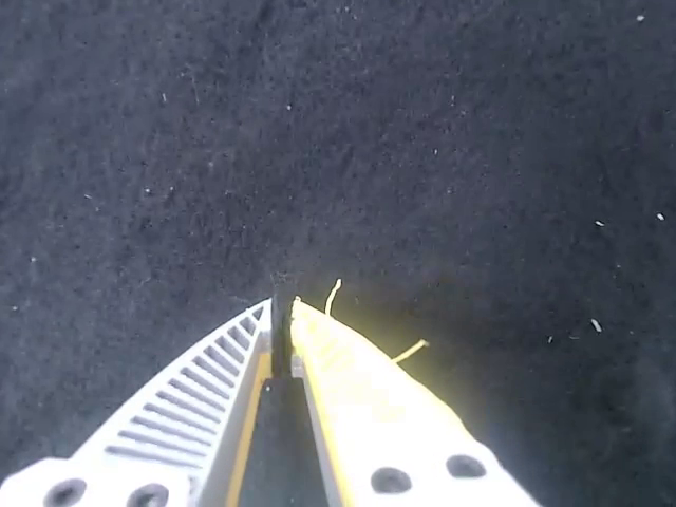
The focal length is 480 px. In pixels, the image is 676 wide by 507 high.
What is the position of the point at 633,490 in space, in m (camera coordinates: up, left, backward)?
(-0.063, -0.080, -0.125)

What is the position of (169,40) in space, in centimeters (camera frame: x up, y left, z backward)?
(5.6, 4.2, -13.0)

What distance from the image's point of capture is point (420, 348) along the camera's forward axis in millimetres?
127

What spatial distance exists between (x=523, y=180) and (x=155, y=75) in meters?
0.103

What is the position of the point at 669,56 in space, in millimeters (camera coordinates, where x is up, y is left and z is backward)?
(53, -95, -132)

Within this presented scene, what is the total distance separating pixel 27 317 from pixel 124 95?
0.064m

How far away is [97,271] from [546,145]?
0.124 m

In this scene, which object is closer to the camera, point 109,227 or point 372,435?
point 372,435

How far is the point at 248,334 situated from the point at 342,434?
0.133ft

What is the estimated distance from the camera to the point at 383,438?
79mm

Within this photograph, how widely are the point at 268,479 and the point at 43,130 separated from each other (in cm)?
10.9

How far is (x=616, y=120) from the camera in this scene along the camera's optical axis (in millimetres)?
131

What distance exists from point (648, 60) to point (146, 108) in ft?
0.450

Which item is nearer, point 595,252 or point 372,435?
point 372,435

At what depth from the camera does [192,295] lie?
0.127m

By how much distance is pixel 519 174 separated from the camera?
0.130 meters

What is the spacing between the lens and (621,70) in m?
0.132

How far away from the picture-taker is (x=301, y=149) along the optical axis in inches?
5.10

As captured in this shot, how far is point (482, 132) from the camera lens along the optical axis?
13.1 cm

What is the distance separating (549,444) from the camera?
12.6 centimetres
